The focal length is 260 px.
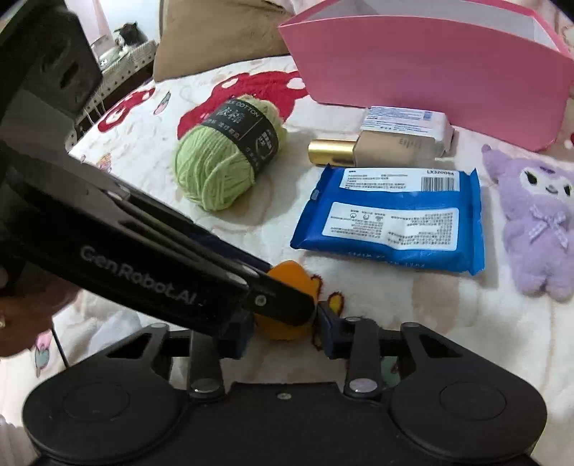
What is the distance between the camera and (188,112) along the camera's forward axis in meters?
0.416

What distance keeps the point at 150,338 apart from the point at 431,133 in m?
0.234

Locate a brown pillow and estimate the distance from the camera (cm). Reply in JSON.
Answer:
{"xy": [219, 32], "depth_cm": 44.4}

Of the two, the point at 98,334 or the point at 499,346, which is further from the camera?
the point at 98,334

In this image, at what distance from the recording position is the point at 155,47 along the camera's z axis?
1034mm

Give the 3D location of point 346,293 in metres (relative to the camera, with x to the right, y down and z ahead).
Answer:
(0.039, 0.029, 0.162)

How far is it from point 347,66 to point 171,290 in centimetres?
26.0

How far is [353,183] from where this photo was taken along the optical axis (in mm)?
192

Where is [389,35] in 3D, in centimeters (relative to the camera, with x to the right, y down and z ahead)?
(8.8, -17.6, 15.7)

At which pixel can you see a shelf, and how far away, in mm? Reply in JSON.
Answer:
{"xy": [118, 53], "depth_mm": 1009}

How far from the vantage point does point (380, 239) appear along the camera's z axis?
157mm

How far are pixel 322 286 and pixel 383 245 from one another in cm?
4.7

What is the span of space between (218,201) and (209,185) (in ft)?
0.072

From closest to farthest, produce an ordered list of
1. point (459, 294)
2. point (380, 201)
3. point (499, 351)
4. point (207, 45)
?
point (499, 351) → point (459, 294) → point (380, 201) → point (207, 45)

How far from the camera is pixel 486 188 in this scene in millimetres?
158

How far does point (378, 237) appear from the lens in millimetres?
158

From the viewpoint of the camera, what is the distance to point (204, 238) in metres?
0.154

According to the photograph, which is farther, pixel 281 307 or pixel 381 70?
pixel 381 70

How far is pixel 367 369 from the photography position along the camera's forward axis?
6.4 cm
